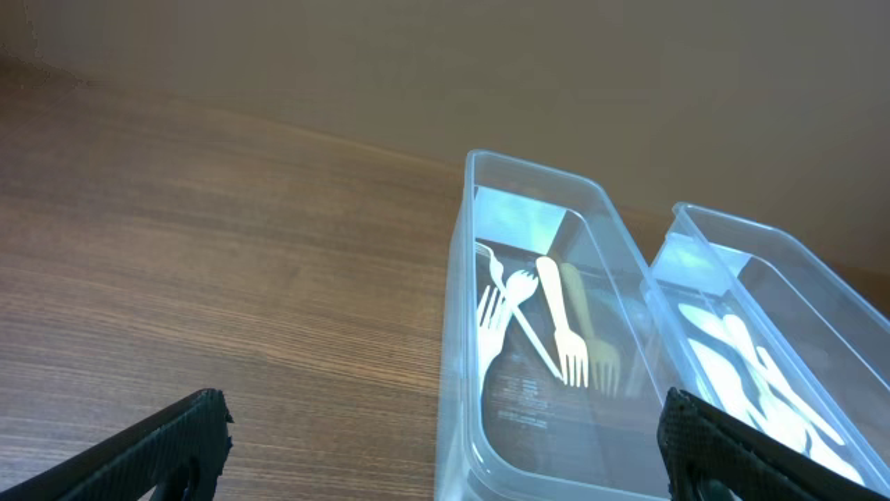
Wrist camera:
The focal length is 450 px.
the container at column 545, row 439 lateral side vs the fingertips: right
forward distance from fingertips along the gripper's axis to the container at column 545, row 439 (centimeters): 14
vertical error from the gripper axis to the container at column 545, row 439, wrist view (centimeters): 17 down
